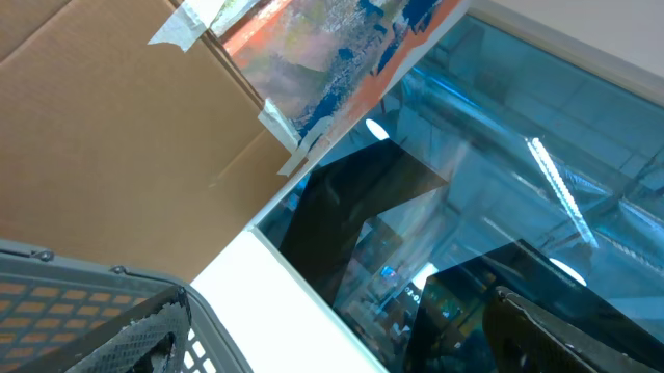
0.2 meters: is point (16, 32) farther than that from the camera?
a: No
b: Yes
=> b
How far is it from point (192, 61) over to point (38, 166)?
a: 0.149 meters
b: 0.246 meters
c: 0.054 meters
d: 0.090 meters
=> b
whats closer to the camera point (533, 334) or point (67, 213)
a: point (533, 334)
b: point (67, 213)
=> a
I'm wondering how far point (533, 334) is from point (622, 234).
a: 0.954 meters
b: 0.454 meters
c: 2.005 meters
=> a
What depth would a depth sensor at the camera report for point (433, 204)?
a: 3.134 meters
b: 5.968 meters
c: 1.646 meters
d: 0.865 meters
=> d
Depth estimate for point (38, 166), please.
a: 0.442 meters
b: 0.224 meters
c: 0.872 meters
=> a
